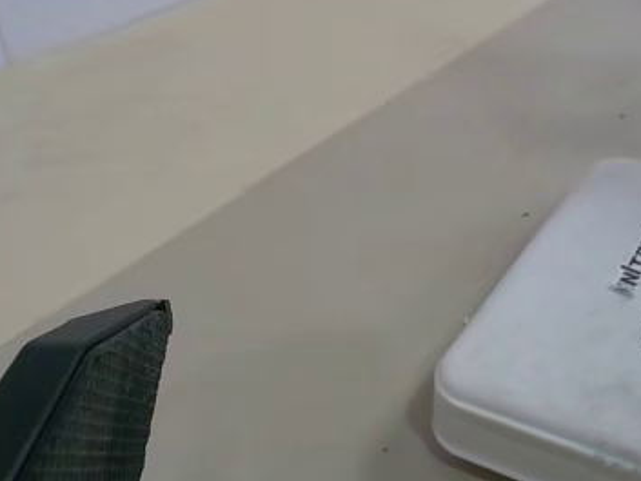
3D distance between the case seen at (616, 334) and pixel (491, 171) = 189 mm
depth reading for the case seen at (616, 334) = 218 mm
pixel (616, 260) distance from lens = 256 mm
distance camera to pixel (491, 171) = 394 mm
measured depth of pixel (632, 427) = 183 mm
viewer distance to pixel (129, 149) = 473 mm
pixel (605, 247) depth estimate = 266 mm
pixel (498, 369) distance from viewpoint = 211 mm
